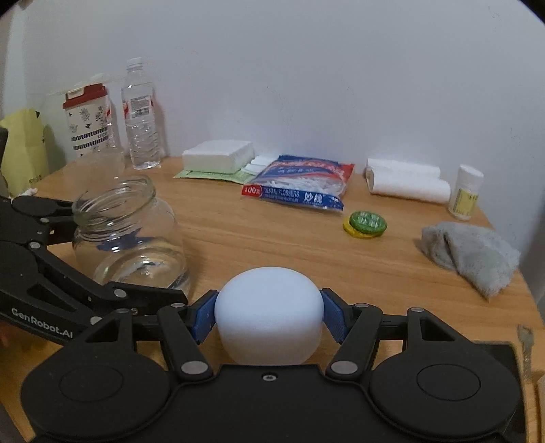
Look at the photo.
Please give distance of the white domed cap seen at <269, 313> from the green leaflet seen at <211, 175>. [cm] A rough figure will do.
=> ~30cm
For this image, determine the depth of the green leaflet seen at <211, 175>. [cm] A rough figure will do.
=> ~37cm
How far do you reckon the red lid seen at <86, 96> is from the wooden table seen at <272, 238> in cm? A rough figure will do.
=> ~37cm
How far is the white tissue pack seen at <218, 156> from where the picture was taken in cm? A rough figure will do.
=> ~36cm
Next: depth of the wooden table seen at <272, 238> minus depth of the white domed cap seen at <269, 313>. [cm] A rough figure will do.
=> ~13cm
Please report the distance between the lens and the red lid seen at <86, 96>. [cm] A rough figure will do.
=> ~27cm
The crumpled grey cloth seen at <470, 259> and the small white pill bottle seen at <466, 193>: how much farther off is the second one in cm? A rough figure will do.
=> ~7cm
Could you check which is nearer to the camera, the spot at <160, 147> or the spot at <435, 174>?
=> The spot at <435, 174>
